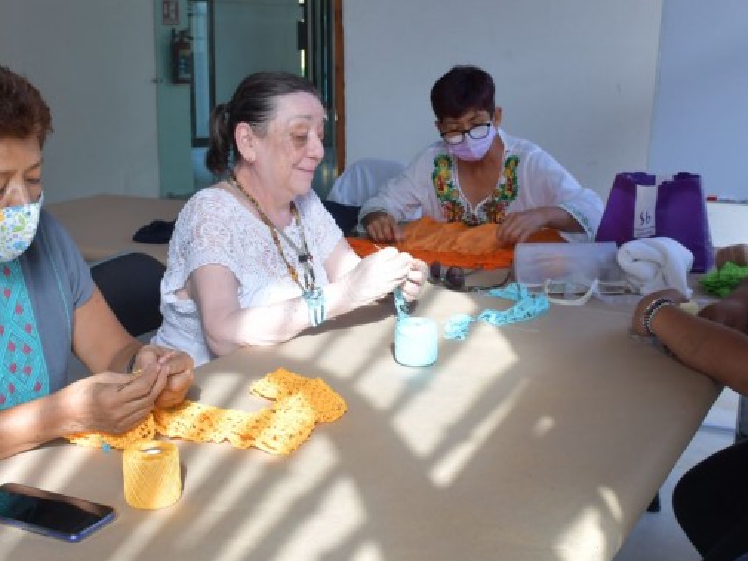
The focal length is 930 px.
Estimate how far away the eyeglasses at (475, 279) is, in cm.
270.7
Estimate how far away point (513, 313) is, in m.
2.311
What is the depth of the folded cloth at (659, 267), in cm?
256.8
